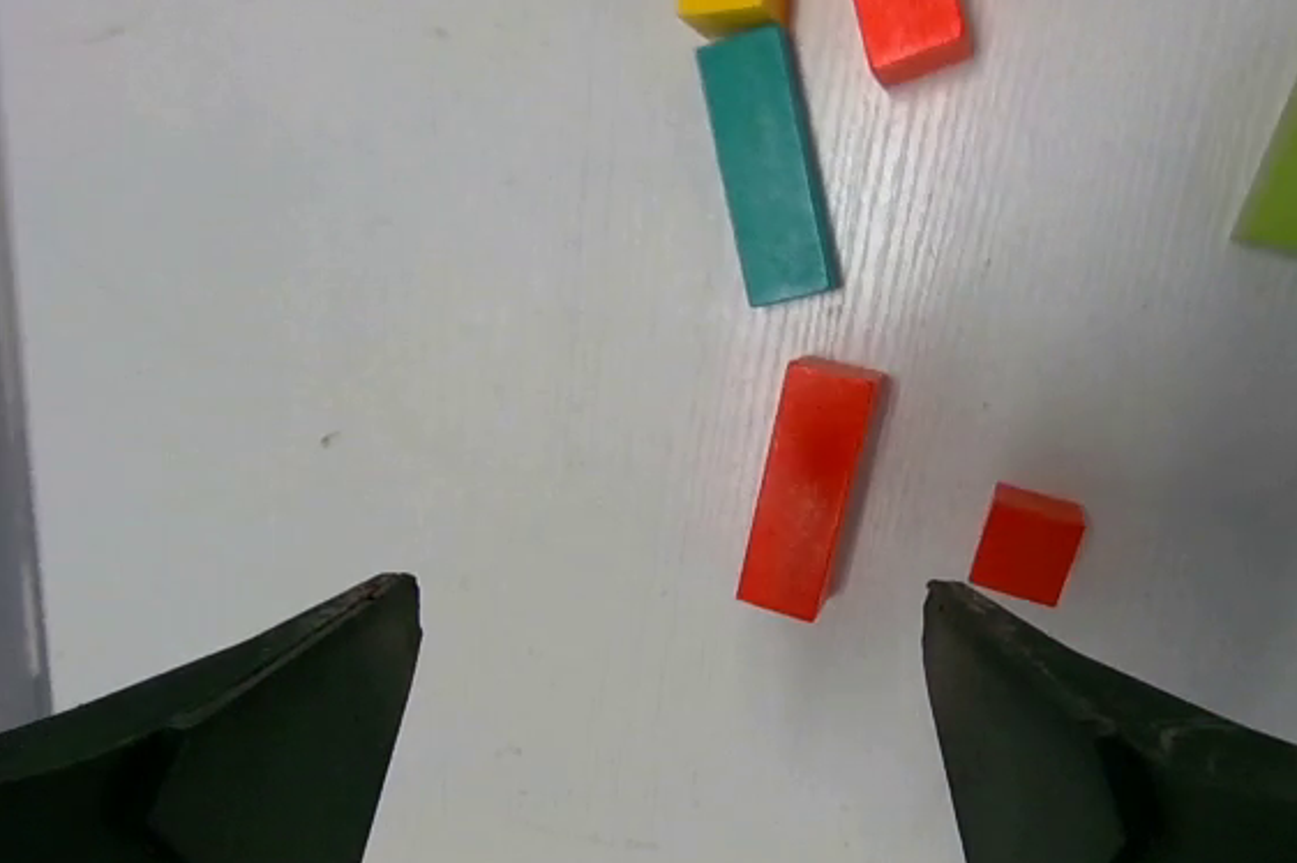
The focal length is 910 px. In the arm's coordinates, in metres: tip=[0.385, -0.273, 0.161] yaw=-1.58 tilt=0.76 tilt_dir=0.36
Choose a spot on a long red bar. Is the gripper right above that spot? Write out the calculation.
Long red bar: at (808, 485)
Going straight down, the gripper lands at: (822, 480)
Offset right in the picture ≈ -0.004 m
Offset up in the picture ≈ -0.001 m
Picture right, in the arm's axes = (cos(yaw), sin(yaw)) = (cos(-1.58), sin(-1.58)) = (-0.009, -1.000)
Picture up, in the arm's axes = (-sin(yaw), cos(yaw)) = (1.000, -0.009)
Move = offset right × picture right + offset up × picture up = -0.004 × (-0.009, -1.000) + (-0.001) × (1.000, -0.009) = (-0.001, 0.004) m
Goal = tip + move = (0.385, -0.273) + (-0.001, 0.004) = (0.384, -0.269) m
Distance to move = √((-0.001)² + 0.004²) = 0.004 m
Lined up (within 0.02 m)? 0.004 < 0.02, so yes
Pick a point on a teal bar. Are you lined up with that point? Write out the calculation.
Teal bar: at (767, 162)
Going straight down, the gripper lands at: (822, 480)
Offset right in the picture ≈ -0.020 m
Offset up in the picture ≈ 0.091 m
Picture right, in the arm's axes = (cos(yaw), sin(yaw)) = (cos(-1.58), sin(-1.58)) = (-0.009, -1.000)
Picture up, in the arm's axes = (-sin(yaw), cos(yaw)) = (1.000, -0.009)
Move = offset right × picture right + offset up × picture up = -0.020 × (-0.009, -1.000) + 0.091 × (1.000, -0.009) = (0.091, 0.019) m
Goal = tip + move = (0.385, -0.273) + (0.091, 0.019) = (0.476, -0.254) m
Distance to move = √(0.091² + 0.019²) = 0.093 m
Lined up (within 0.02 m)? 0.093 ≥ 0.02, so no
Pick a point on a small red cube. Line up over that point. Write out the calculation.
Small red cube: at (1028, 543)
Going straight down, the gripper lands at: (822, 480)
Offset right in the picture ≈ 0.057 m
Offset up in the picture ≈ -0.013 m
Picture right, in the arm's axes = (cos(yaw), sin(yaw)) = (cos(-1.58), sin(-1.58)) = (-0.009, -1.000)
Picture up, in the arm's axes = (-sin(yaw), cos(yaw)) = (1.000, -0.009)
Move = offset right × picture right + offset up × picture up = 0.057 × (-0.009, -1.000) + (-0.013) × (1.000, -0.009) = (-0.014, -0.057) m
Goal = tip + move = (0.385, -0.273) + (-0.014, -0.057) = (0.371, -0.330) m
Distance to move = √((-0.014)² + (-0.057)²) = 0.059 m
Lined up to begin with (within 0.02 m)? 0.059 ≥ 0.02, so no
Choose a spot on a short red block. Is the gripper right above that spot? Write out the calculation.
Short red block: at (903, 1)
Going straight down, the gripper lands at: (822, 480)
Offset right in the picture ≈ 0.019 m
Offset up in the picture ≈ 0.126 m
Picture right, in the arm's axes = (cos(yaw), sin(yaw)) = (cos(-1.58), sin(-1.58)) = (-0.009, -1.000)
Picture up, in the arm's axes = (-sin(yaw), cos(yaw)) = (1.000, -0.009)
Move = offset right × picture right + offset up × picture up = 0.019 × (-0.009, -1.000) + 0.126 × (1.000, -0.009) = (0.126, -0.020) m
Goal = tip + move = (0.385, -0.273) + (0.126, -0.020) = (0.511, -0.293) m
Distance to move = √(0.126² + (-0.020)²) = 0.128 m
Lined up (within 0.02 m)? 0.128 ≥ 0.02, so no
